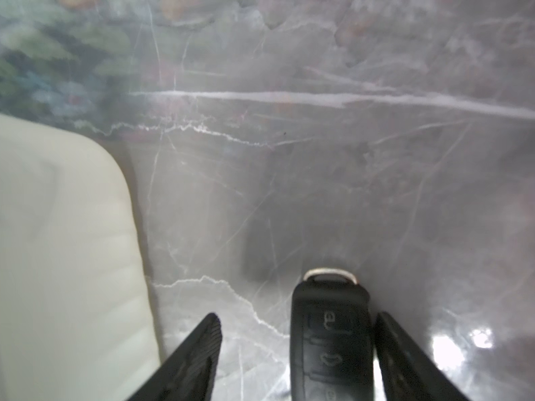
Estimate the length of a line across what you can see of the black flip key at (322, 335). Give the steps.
True size: about 3.1 cm
Endpoints: (290, 336), (371, 335)
Size in the image = sqrt((371 - 290)^2 + (336 - 335)^2) = 81 px
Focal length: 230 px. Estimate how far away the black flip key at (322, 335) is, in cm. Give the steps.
Depth = focal length * true size / size in the image = 230 * 3.1 / 81 = 8.8 cm
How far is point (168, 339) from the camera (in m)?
0.128
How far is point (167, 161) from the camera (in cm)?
12.2
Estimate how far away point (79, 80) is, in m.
0.140
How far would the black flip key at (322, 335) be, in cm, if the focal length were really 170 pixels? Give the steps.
Depth = focal length * true size / size in the image = 170 * 3.1 / 81 = 6.5 cm
